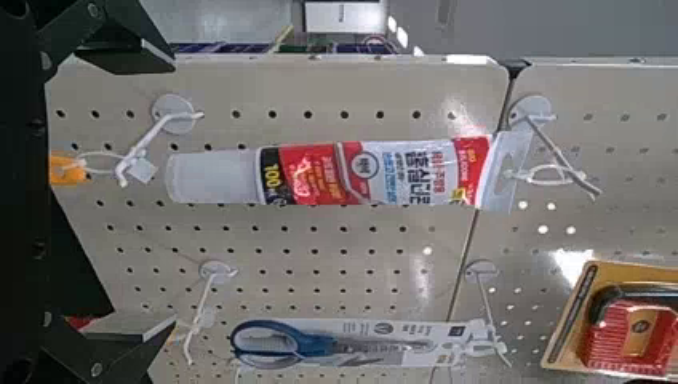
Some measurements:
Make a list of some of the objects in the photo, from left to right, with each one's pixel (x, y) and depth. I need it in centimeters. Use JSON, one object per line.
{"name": "orange plastic object", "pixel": [64, 170], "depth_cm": 21.3}
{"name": "white pegboard hook", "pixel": [171, 114], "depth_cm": 26.2}
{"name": "blue handled scissors", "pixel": [261, 344], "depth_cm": 29.7}
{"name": "red white sealant tube", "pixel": [458, 170], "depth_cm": 19.3}
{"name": "white pegboard hook", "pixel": [480, 271], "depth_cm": 36.9}
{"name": "white pegboard hook", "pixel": [530, 112], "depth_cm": 27.1}
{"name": "orange plastic object", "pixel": [622, 344], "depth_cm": 29.9}

